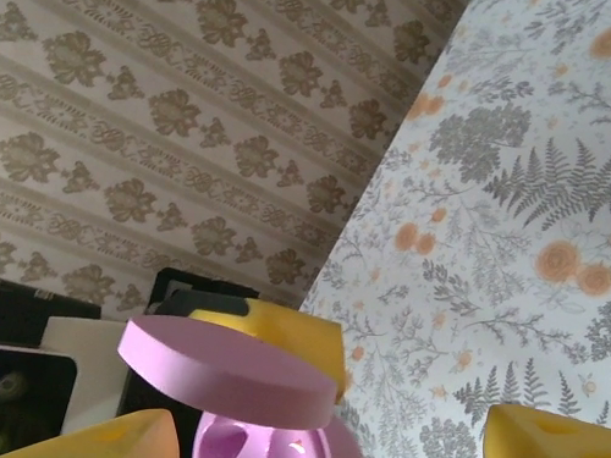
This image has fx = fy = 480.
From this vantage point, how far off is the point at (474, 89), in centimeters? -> The point at (474, 89) sits about 62.4 cm away.
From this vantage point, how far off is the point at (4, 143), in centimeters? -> The point at (4, 143) sits about 62.0 cm away.
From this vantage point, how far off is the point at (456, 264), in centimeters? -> The point at (456, 264) sits about 53.0 cm away.
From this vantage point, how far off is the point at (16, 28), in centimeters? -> The point at (16, 28) sits about 59.0 cm away.
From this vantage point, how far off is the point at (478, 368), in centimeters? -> The point at (478, 368) sits about 45.3 cm away.
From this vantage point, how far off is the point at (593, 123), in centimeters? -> The point at (593, 123) sits about 45.5 cm away.
